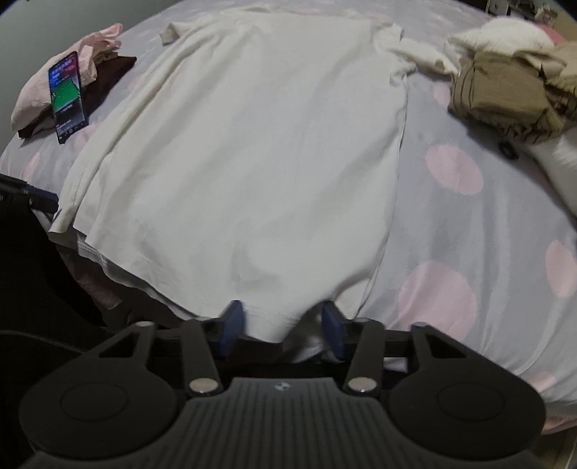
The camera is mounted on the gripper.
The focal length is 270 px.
Find the distance between the point at <349, 424> and the camera.
4 centimeters
Please report the distance between the lens and the point at <289, 57>.
34 centimeters
How do the point at <329, 163> and the point at <256, 243> compare, which is closer to the camera?
the point at <256, 243>
The point at <150, 195> — depth?
24 centimeters
Is the point at <266, 263> nearer to the camera than the point at <315, 71>, or the other way round?
the point at <266, 263>
